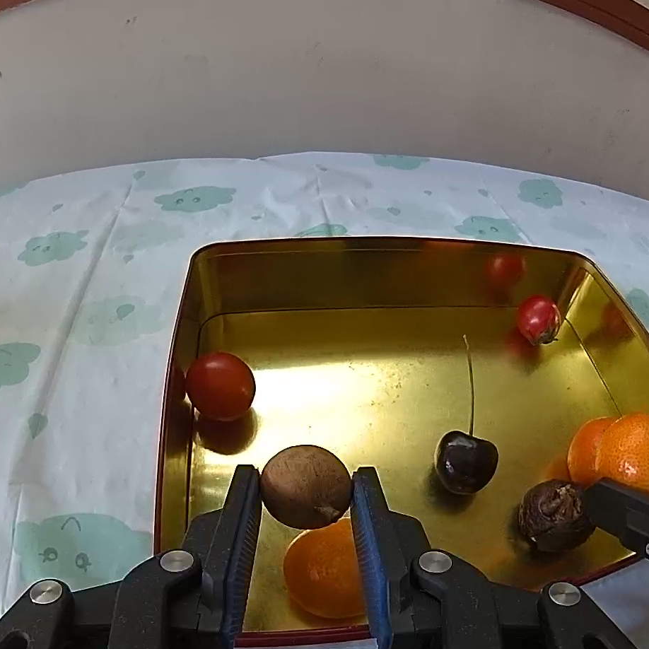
Question: Would you say the small red fruit at pixel 539,316 is closer to the viewer than the small brown fruit at pixel 307,485, or farther from the viewer?
Answer: farther

Question: How must the red tomato at pixel 220,382 translate in the camera frame (left/right, up/down, forward/back) to arrive where the small red fruit at pixel 539,316 is? I need it in millimeters. Count right and up and forward as positive.
Answer: +171, +36, +44

Question: From the dark cherry at pixel 464,459 to the red tomato at pixel 220,382: what is the 3D move in camera-relative left/right, up/down and forward/back? I need it in millimeters. Use signs: + is right and up and forward.
Answer: -100, +31, +15

Question: Estimate the width of the small brown fruit at pixel 307,485: is it above 11 millimetres?
Answer: Yep.

